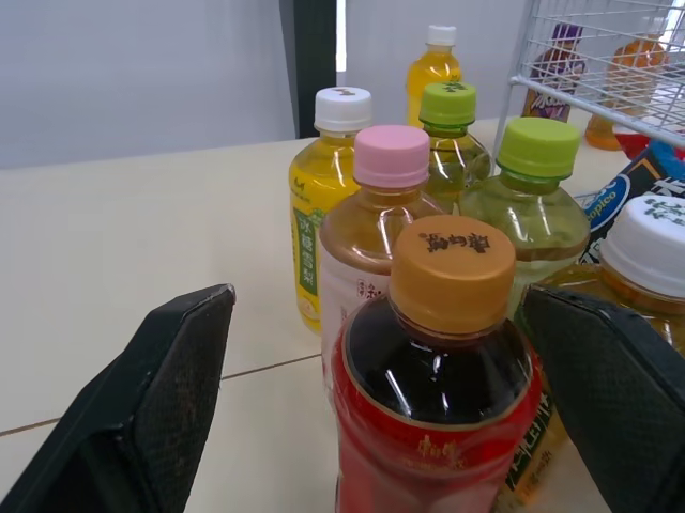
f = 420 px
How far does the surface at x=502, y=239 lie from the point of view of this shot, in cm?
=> 10.0
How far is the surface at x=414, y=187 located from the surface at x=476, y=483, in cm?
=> 10.1
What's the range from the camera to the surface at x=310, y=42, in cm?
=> 67.1
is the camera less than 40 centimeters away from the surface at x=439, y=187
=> yes
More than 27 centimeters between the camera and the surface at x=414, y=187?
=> no
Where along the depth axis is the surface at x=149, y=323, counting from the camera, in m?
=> 0.075
